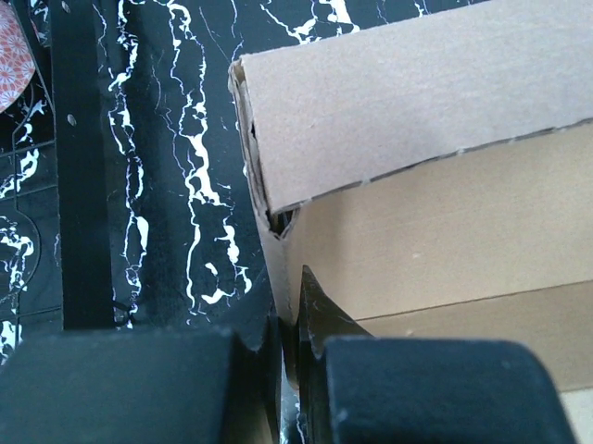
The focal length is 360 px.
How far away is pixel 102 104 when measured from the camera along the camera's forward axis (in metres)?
0.31

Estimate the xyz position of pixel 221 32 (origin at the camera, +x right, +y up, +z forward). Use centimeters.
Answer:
(-6.5, 16.5, 30.7)

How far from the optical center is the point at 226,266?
263 millimetres

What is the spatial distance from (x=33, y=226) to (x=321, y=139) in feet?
1.00

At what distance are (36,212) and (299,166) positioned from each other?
0.997ft

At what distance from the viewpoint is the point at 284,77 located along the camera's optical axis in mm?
89

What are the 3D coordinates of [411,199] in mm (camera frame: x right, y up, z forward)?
(51, 12, 162)

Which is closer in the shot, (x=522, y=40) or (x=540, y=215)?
(x=522, y=40)

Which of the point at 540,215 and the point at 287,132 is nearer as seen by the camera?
the point at 287,132

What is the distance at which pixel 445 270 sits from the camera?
19.6cm

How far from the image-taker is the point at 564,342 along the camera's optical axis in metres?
0.21

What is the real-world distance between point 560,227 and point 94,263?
10.69 inches

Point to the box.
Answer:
(417, 177)

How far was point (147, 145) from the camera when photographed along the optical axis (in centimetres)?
29.2

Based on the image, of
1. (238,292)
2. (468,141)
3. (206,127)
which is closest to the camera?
(468,141)

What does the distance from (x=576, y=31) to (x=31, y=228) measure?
35.2 cm

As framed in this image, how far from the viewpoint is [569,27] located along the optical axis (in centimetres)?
9.2

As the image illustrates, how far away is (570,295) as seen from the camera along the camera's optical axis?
216 millimetres
